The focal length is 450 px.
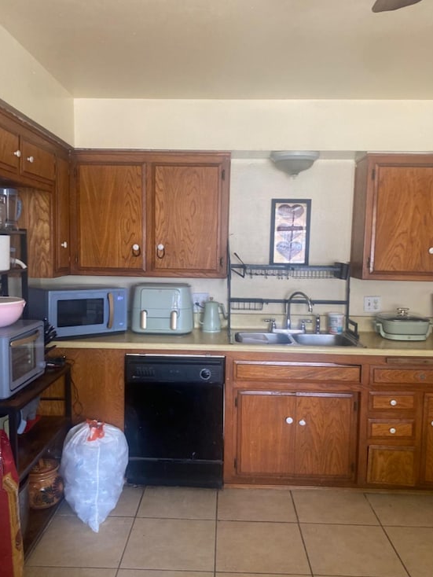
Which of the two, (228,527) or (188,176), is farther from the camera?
(188,176)

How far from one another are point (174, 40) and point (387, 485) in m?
2.63

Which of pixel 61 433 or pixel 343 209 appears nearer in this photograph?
pixel 61 433

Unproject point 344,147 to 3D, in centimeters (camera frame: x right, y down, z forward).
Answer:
(80, -88, 284)

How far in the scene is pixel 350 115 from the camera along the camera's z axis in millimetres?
2822

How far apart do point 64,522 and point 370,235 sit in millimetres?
2369

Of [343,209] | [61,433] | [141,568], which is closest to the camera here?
[141,568]

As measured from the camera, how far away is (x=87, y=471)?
2.29 m

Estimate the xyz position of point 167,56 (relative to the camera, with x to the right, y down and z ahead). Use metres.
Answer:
(-0.24, -1.14, 2.21)

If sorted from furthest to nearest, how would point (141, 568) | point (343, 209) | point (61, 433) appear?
1. point (343, 209)
2. point (61, 433)
3. point (141, 568)

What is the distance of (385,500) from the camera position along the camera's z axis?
2569 millimetres

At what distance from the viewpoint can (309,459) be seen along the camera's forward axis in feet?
8.60

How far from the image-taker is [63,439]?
257 centimetres

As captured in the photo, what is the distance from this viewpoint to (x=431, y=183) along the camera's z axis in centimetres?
272

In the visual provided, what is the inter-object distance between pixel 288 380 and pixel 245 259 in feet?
3.02

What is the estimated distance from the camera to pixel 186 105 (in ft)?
9.33

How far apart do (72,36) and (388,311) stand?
249cm

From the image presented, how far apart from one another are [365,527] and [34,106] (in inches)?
108

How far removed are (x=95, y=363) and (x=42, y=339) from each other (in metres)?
0.47

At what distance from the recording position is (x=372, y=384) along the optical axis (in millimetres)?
2573

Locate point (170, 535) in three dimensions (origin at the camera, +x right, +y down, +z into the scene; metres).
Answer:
(-0.23, 1.23, 2.21)

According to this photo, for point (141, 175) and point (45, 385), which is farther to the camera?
point (141, 175)

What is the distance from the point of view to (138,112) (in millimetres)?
2857
